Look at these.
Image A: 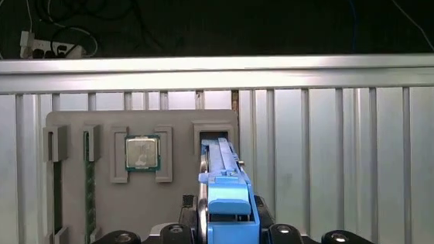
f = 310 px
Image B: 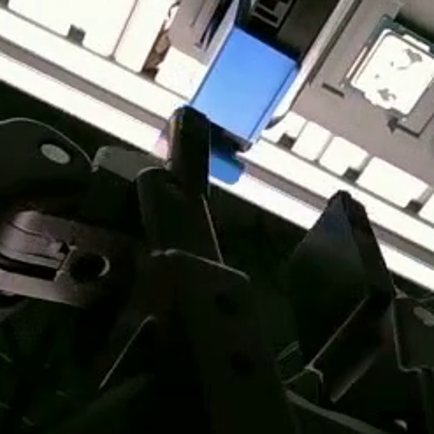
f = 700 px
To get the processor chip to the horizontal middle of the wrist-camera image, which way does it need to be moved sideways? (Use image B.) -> left
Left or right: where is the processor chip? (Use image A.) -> left
